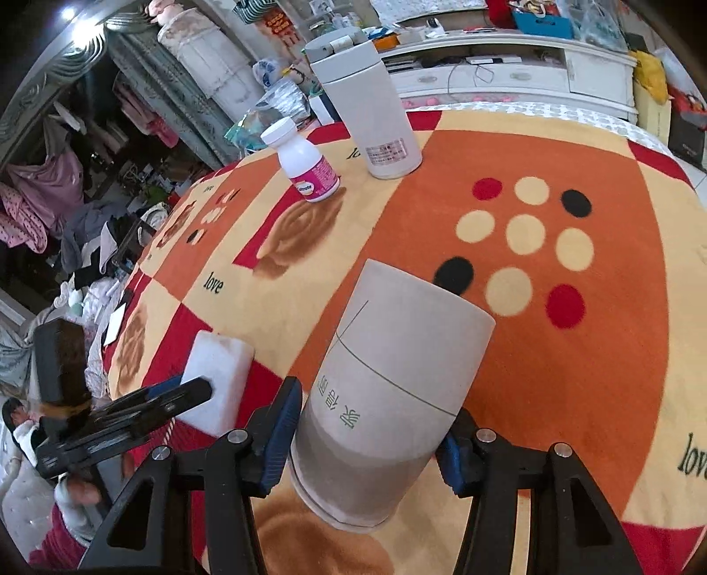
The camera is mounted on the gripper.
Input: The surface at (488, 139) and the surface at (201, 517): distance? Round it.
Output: 49 cm
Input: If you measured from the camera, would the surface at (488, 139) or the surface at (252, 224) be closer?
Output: The surface at (488, 139)
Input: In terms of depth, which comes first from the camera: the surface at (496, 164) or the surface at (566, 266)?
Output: The surface at (566, 266)
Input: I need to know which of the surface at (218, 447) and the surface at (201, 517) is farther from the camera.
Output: The surface at (201, 517)
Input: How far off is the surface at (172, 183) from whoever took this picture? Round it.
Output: 254 cm
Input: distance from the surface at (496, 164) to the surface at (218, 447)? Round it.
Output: 29 cm
